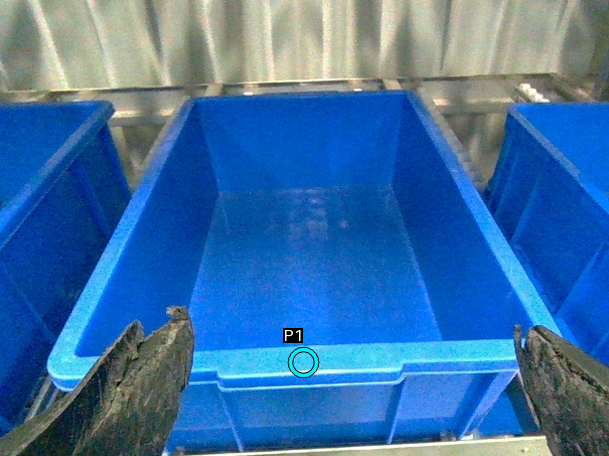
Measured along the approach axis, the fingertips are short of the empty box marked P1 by 0.112 m.
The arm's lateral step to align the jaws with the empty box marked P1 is 0.021 m left.
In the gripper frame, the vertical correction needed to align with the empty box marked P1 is 0.128 m down.
